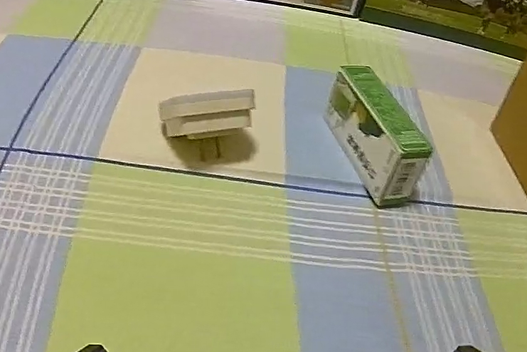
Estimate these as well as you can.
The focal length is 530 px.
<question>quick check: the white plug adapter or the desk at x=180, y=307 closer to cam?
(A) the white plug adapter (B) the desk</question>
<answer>B</answer>
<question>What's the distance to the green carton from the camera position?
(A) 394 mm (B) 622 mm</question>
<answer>A</answer>
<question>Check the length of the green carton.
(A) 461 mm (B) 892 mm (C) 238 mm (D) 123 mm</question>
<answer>D</answer>
